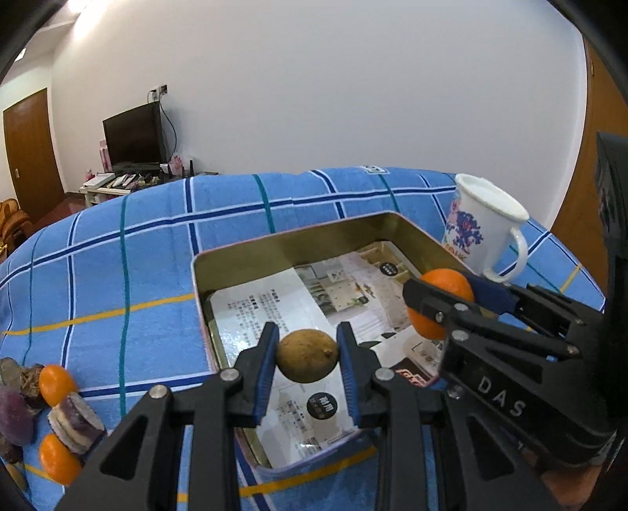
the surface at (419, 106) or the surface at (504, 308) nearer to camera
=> surface at (504, 308)
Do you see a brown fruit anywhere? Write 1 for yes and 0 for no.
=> 1
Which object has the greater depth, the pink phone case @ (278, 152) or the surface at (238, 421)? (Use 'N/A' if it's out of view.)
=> N/A
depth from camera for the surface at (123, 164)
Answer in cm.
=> 134.8
